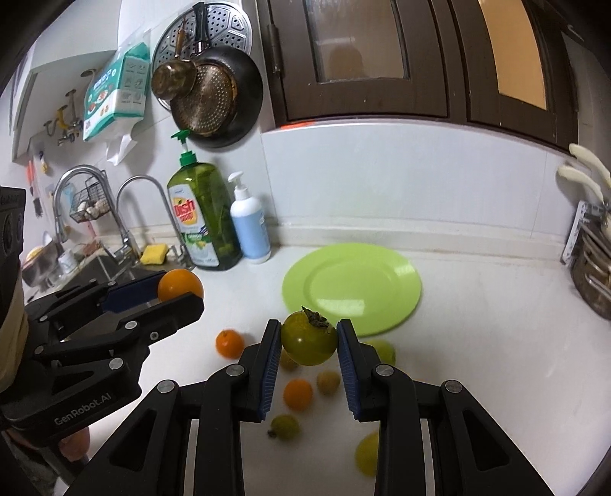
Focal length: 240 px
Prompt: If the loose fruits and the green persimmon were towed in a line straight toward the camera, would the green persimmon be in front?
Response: Yes

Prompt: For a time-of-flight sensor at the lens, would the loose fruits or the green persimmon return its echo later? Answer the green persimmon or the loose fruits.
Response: The loose fruits

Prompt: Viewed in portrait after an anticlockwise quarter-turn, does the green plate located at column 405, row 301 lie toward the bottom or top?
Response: Top

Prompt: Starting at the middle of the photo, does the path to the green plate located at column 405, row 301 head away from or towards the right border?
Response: Towards

